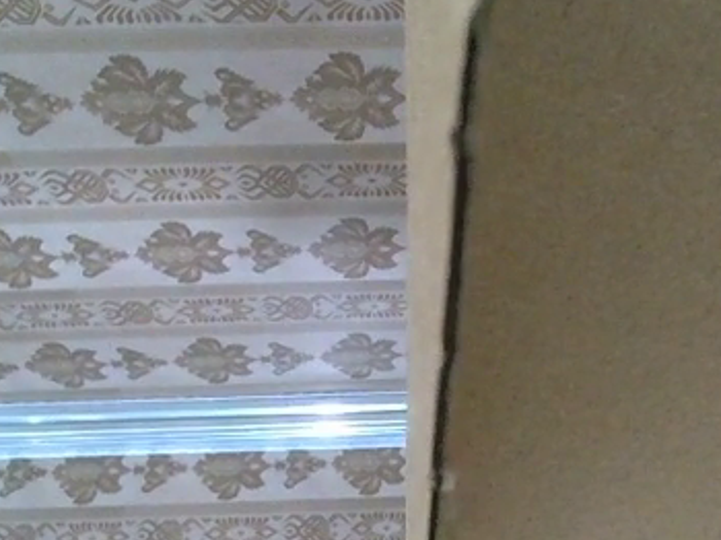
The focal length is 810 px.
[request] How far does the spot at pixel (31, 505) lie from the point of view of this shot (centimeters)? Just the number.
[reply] 75.2
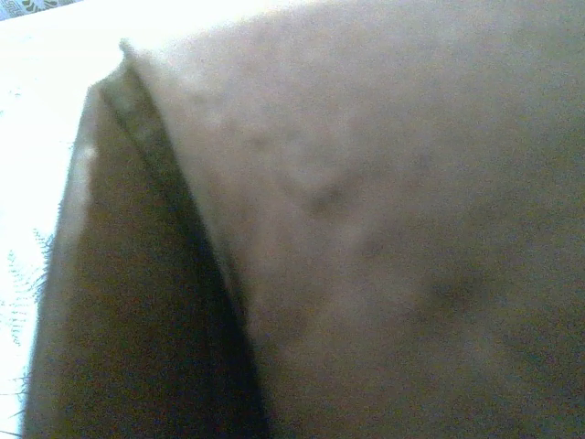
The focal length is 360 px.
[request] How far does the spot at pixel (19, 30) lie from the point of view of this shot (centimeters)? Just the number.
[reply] 34.1
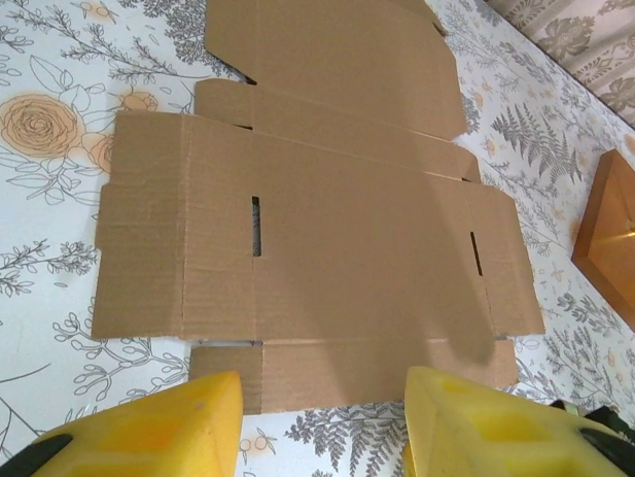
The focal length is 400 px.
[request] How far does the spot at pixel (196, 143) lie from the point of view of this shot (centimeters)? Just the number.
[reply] 24.3
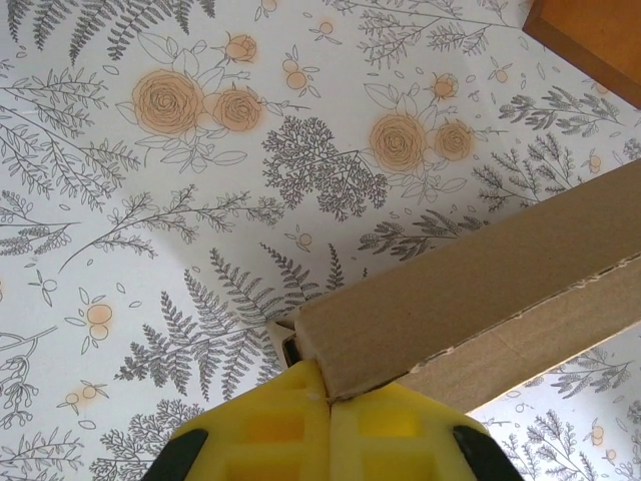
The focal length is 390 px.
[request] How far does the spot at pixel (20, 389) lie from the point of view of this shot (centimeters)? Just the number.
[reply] 20.8
